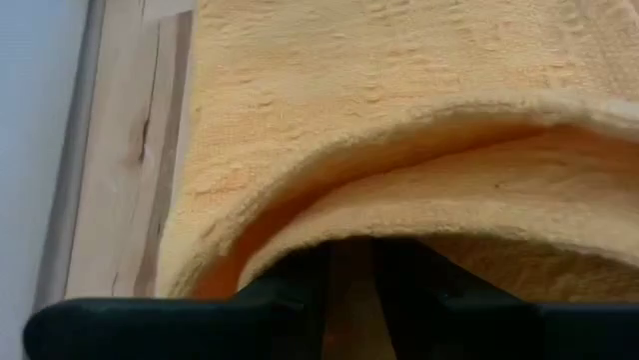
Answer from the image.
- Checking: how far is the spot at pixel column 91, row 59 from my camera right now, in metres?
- 0.169 m
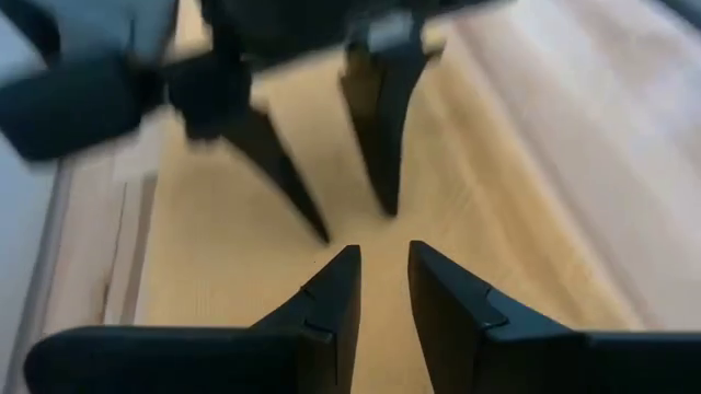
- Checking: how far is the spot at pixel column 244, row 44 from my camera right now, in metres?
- 0.123 m
